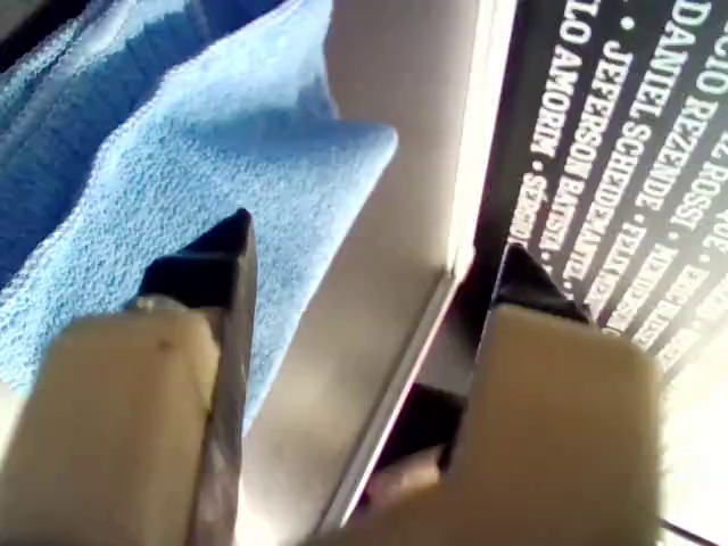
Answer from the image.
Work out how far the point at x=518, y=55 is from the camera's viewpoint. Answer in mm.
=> Roughly 598 millimetres from the viewpoint.
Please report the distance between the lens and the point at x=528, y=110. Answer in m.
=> Somewhere near 0.650 metres.
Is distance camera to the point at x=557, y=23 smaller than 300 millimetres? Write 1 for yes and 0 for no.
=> 0
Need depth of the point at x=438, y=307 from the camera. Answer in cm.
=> I'd estimate 78.8 centimetres.
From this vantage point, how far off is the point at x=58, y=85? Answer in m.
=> 0.131 metres, roughly.
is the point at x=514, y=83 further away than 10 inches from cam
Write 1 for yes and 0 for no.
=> 1
